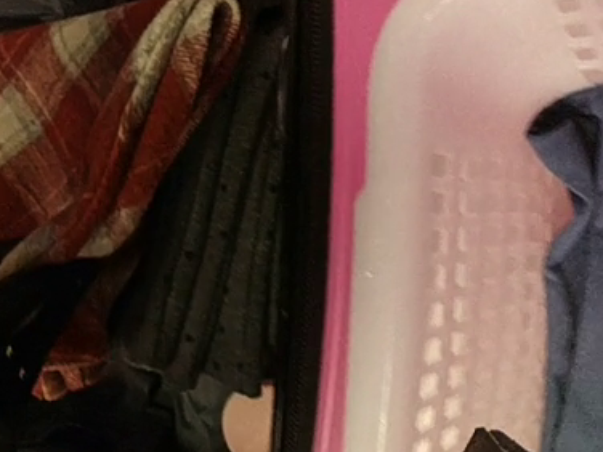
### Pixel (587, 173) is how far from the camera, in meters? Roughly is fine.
Close to 0.17 meters.

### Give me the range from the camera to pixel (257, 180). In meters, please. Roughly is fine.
Looks like 0.26 meters.

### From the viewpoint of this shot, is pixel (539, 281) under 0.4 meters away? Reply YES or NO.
YES.

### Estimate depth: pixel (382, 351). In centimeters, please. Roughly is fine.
14 centimeters.

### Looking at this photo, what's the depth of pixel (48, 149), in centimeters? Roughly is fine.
The depth is 32 centimeters.

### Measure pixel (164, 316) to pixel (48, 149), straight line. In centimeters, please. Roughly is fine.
Around 14 centimeters, point to point.

